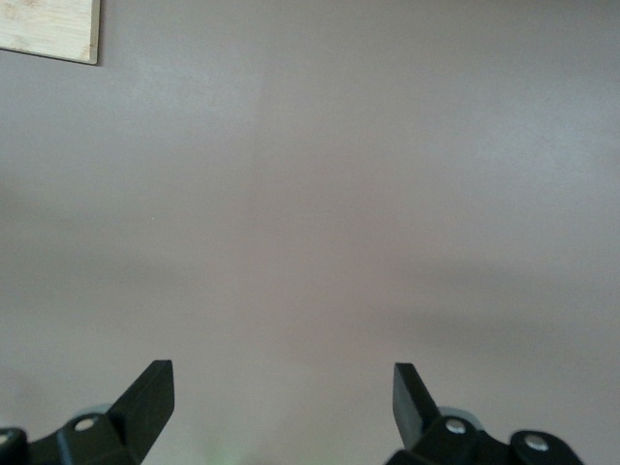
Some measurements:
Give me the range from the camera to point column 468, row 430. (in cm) 10.1 centimetres.
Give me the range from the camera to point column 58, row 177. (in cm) 55.6 centimetres.
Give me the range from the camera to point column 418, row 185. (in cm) 52.9 centimetres.
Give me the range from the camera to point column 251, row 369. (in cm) 60.2 centimetres.
